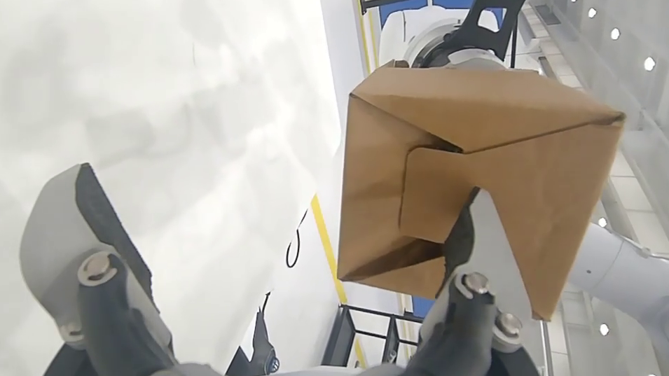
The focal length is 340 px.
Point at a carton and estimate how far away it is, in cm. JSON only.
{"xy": [494, 148], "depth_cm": 11.4}
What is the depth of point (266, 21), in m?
0.406
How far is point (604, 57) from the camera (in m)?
4.925
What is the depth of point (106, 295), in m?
0.071
